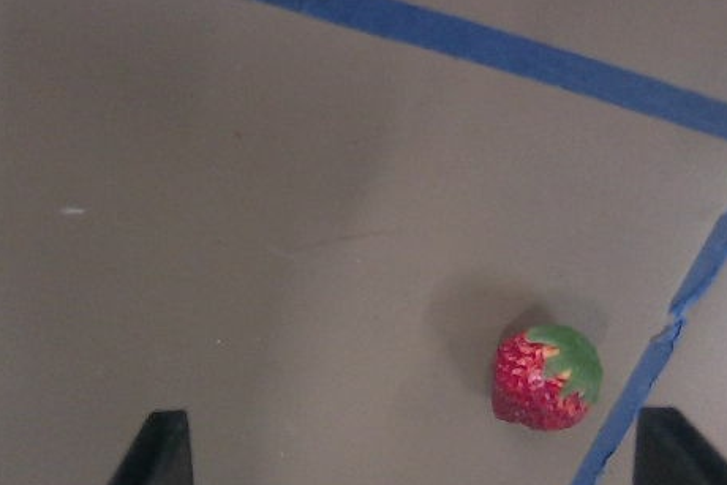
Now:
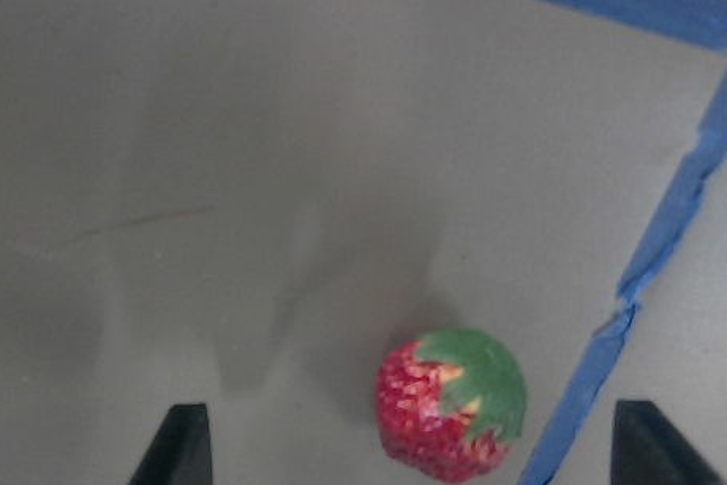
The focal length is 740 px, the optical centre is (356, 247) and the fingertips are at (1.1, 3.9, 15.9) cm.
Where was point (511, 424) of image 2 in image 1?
[590, 391]
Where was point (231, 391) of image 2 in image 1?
[391, 359]
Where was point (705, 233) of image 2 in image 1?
out of view
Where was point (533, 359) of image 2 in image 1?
[606, 354]
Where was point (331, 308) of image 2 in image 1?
[466, 305]
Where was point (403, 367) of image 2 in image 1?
[516, 347]
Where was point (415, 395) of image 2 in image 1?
[525, 366]
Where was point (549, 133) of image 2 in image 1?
[625, 194]
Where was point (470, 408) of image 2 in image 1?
[563, 375]
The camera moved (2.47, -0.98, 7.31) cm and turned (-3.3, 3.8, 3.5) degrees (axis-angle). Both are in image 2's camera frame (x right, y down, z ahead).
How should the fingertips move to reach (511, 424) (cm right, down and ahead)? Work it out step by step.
In image 1: (590, 391)
Lens distortion: small
Corrected for the turn = (590, 391) rotated by (3.3, -3.8, -3.5) degrees = (542, 332)
Shift in y = 332 - 424 = -92 px
Pixels from centre = 332 - 247 = 85 px
Depth = (focal length · move down - pixels from centre · move ahead) / shift = (740 · (-0.98) - 85 · 7.31) / (-92) = (-725.2 - 621.35) / (-92) = -1346.55 / (-92) = 14.6 cm
Right of the camera = (x - centre x) · depth / focal length = (511 - 356) · 14.6 / 740 = 3.1 cm
Down from the camera = (y - centre y) · depth / focal length = (424 - 247) · 14.6 / 740 = 3.5 cm
Offset = (right, down, depth) - fingertips = (3.1, 3.5, 14.6) - (1.1, 3.9, 15.9) = (2.0, -0.4, -1.3) cm
Between the fingers? yes
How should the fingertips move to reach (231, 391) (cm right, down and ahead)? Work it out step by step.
In image 1: (391, 359)
Lens distortion: small
Corrected for the turn = (391, 359) rotated by (3.3, -3.8, -3.5) degrees = (347, 315)
Shift in x = 347 - 231 = 116 px
Pixels from centre = 347 - 356 = -9 px
Depth = (focal length · move right - pixels from centre · move ahead) / shift = (740 · 2.47 - (-9) · 7.31) / 116 = (1827.8 - (-65.79)) / 116 = 1893.59 / 116 = 16.3 cm
Right of the camera = (x - centre x) · depth / focal length = (231 - 356) · 16.3 / 740 = -2.8 cm
Down from the camera = (y - centre y) · depth / focal length = (391 - 247) · 16.3 / 740 = 3.2 cm
Offset = (right, down, depth) - fingertips = (-2.8, 3.2, 16.3) - (1.1, 3.9, 15.9) = (-3.9, -0.7, 0.4) cm
Between the fingers? maybe
